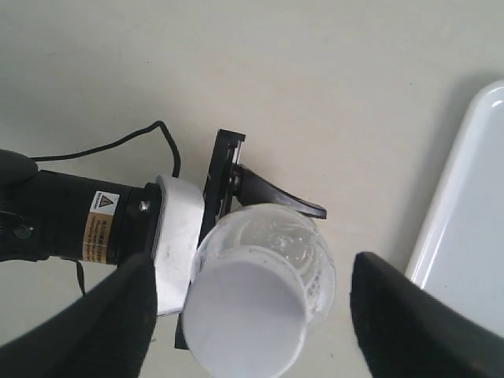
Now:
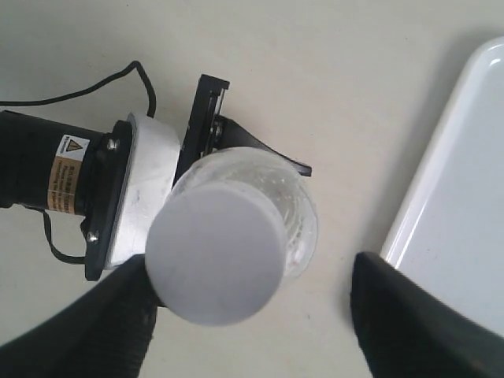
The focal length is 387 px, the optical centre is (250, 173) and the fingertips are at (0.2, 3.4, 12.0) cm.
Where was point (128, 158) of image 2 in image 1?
[158, 218]
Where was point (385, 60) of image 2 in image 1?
[391, 103]
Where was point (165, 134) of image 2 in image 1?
[191, 193]
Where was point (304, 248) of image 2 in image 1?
[324, 298]
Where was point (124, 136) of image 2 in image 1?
[154, 199]
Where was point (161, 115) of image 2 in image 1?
[184, 170]
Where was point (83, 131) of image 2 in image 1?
[114, 185]
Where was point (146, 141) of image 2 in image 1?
[174, 202]
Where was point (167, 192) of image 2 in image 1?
[194, 247]
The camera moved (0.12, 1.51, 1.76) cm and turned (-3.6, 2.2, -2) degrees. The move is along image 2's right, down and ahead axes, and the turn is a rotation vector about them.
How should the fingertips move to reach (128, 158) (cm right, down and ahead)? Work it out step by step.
In image 1: (158, 218)
Lens distortion: small
Without the rotation = (158, 218) rotated by (3.6, -2.2, 2) degrees = (142, 190)
Disparity in y = 190 - 158 = 32 px
Pixels from centre = 190 - 173 = 17 px
Depth = (focal length * move down - pixels from centre * move ahead) / disparity = (387 * 1.51 - 17 * 1.76) / 32 = (584.37 - 29.92) / 32 = 554.45 / 32 = 17.3 cm
Right of the camera = (x - centre x) * depth / focal length = (128 - 250) * 17.3 / 387 = -5.5 cm
Down from the camera = (y - centre y) * depth / focal length = (158 - 173) * 17.3 / 387 = -0.7 cm
From the fingertips = (right, down, depth) - fingertips = (-5.5, -0.7, 17.3) - (0.2, 3.4, 12.0) = (-5.7, -4.1, 5.3) cm
Is that point where the fingertips would close? no
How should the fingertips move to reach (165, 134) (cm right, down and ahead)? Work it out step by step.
In image 1: (191, 193)
Lens distortion: small
Without the rotation = (191, 193) rotated by (3.6, -2.2, 2) degrees = (176, 166)
Disparity in y = 166 - 134 = 32 px
Pixels from centre = 166 - 173 = -7 px
Depth = (focal length * move down - pixels from centre * move ahead) / disparity = (387 * 1.51 - (-7) * 1.76) / 32 = (584.37 - (-12.32)) / 32 = 596.69 / 32 = 18.6 cm
Right of the camera = (x - centre x) * depth / focal length = (165 - 250) * 18.6 / 387 = -4.1 cm
Down from the camera = (y - centre y) * depth / focal length = (134 - 173) * 18.6 / 387 = -1.9 cm
From the fingertips = (right, down, depth) - fingertips = (-4.1, -1.9, 18.6) - (0.2, 3.4, 12.0) = (-4.3, -5.3, 6.6) cm
Is that point where the fingertips would close? no
